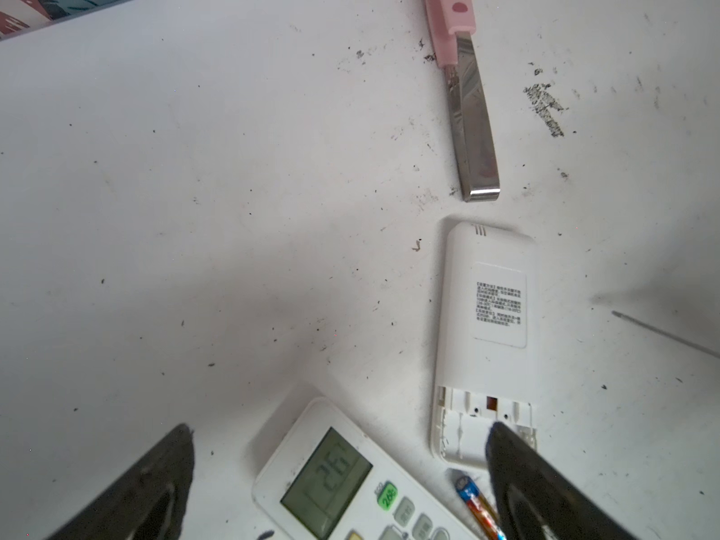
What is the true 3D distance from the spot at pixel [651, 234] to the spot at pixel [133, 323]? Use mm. Approximately 338 mm
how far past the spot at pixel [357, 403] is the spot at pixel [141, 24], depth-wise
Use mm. Approximately 43 mm
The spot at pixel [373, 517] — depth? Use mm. Approximately 145 mm
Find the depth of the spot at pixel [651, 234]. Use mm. Approximately 225 mm
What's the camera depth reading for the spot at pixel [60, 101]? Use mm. Approximately 189 mm
